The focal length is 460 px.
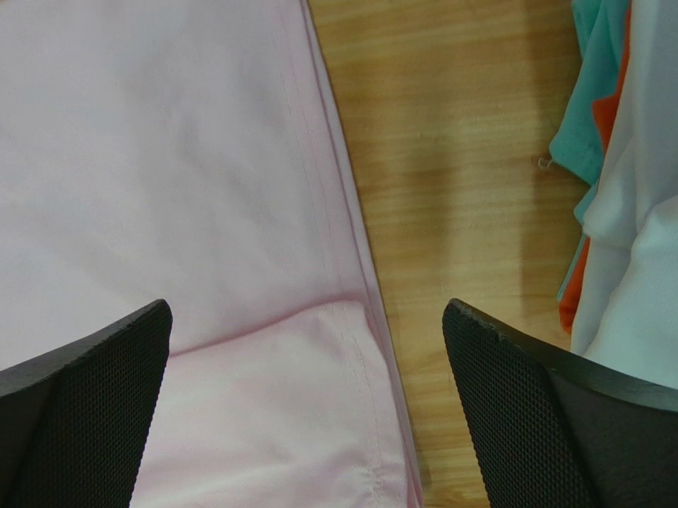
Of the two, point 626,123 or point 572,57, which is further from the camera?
point 572,57

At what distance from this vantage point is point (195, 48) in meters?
0.22

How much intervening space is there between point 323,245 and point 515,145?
0.337 feet

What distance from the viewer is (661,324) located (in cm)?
15.2

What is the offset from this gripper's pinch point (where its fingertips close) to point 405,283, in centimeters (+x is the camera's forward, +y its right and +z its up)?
(8.7, 4.3, 0.2)

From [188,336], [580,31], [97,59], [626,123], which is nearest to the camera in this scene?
[626,123]

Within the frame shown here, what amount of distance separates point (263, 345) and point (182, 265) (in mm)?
63

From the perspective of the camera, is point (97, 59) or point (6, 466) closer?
point (6, 466)

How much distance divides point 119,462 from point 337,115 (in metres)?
0.17

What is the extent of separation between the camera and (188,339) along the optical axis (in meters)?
0.25

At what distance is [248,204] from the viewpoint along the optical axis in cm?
23.3

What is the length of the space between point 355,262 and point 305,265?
0.03 metres

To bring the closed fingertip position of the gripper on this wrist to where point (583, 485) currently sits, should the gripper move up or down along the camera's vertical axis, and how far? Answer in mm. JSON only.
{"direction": "down", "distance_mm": 22}

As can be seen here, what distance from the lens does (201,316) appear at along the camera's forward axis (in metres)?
0.25

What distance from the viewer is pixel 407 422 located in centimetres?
25.6

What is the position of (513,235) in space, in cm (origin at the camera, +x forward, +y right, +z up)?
(22.6, 8.4, 0.9)

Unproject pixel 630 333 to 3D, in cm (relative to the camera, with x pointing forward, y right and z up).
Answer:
(15.8, 9.8, -2.7)

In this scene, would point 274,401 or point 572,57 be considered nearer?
point 572,57

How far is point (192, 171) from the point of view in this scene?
231 mm

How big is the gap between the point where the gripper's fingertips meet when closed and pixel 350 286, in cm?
9.1

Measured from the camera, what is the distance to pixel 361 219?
0.755ft

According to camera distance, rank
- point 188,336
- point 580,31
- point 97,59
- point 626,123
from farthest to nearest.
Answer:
point 188,336 → point 97,59 → point 580,31 → point 626,123

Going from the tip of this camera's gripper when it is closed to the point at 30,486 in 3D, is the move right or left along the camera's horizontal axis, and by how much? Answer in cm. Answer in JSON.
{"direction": "left", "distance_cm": 4.2}

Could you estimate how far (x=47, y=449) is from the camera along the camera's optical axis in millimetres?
78

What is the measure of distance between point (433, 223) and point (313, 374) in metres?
0.10

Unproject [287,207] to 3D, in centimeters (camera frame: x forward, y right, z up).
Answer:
(23.1, -2.7, 2.4)

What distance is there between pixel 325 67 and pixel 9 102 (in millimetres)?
170
